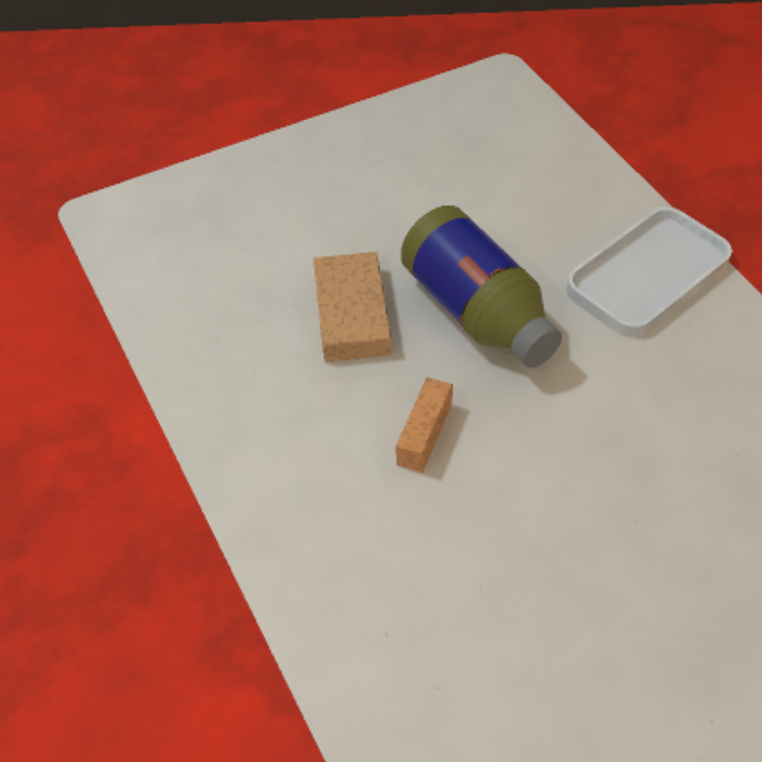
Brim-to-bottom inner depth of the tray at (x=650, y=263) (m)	0.008
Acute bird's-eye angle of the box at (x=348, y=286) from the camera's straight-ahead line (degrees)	3
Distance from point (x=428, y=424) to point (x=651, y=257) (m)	0.223
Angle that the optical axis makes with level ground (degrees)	52
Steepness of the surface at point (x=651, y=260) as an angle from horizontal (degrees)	0
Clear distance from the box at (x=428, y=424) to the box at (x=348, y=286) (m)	0.041
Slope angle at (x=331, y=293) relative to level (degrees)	0
